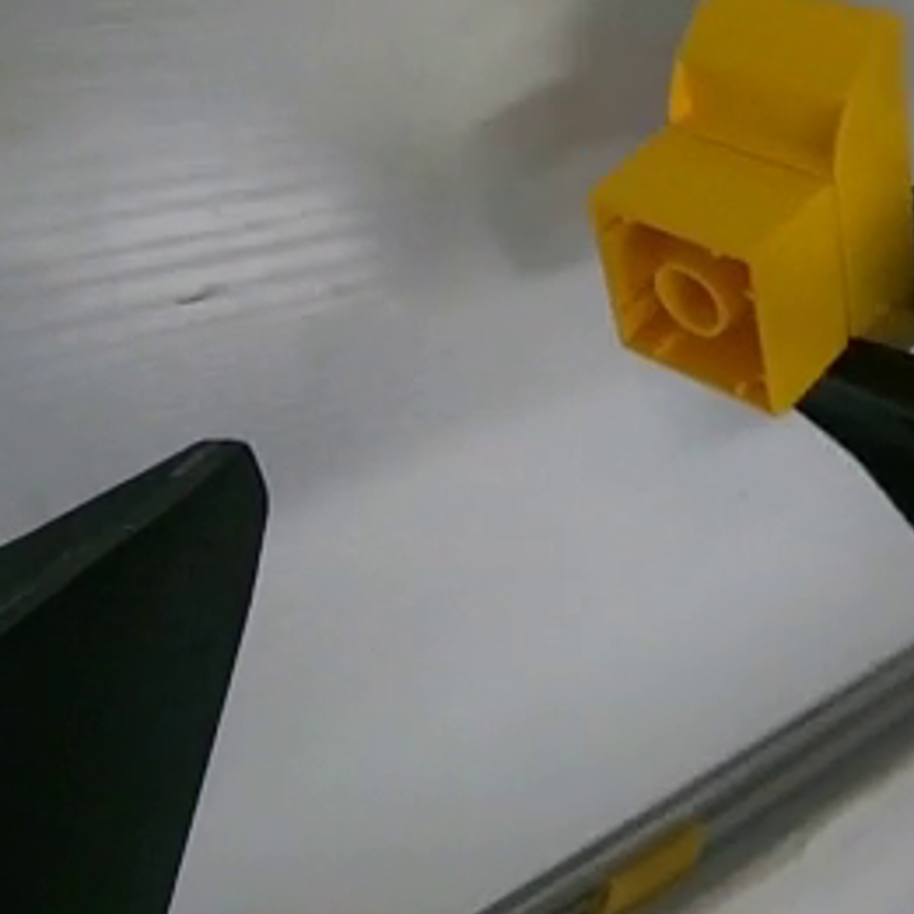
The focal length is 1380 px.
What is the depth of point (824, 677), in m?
0.387
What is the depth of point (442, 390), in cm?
24.7
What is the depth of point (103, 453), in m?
0.204
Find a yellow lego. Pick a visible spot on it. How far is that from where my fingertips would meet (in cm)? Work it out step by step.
Where the fingertips would meet: pixel (581, 481), depth ≈ 14.9 cm
Yellow lego: pixel (758, 225), depth ≈ 18.9 cm
Ahead = object depth − fingertip depth = 18.9 − 14.9 = 4.0 cm
Right of the fingertips ≈ 2.3 cm
Down from the fingertips ≈ -3.1 cm
Total distance = √(ahead² + right² + down²) = √(4.0² + 2.3² + (-3.1)²) = 5.6 cm
